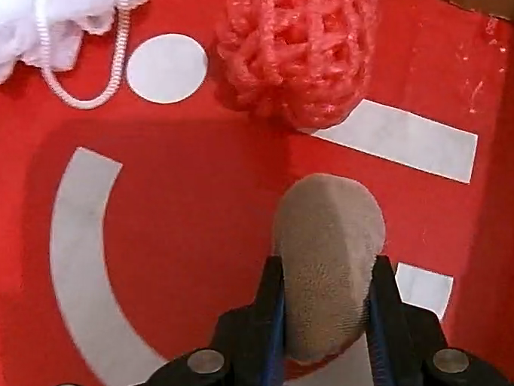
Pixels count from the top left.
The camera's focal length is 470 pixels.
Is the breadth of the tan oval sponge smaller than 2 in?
yep
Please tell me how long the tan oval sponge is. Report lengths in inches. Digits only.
1.9
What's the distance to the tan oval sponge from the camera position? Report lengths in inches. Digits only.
4.5
